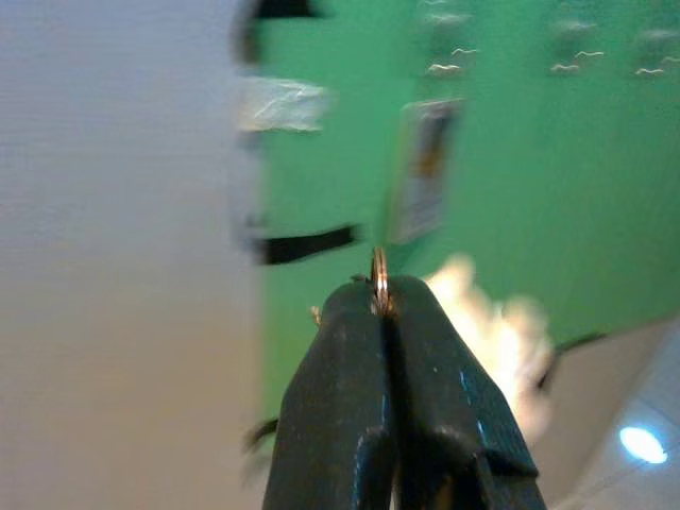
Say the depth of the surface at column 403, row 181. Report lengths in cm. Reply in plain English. 29.7 cm, roughly.
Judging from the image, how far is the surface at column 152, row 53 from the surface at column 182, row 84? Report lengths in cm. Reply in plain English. Just about 1.8 cm.
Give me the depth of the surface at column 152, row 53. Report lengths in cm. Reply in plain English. I'd say 20.8 cm.
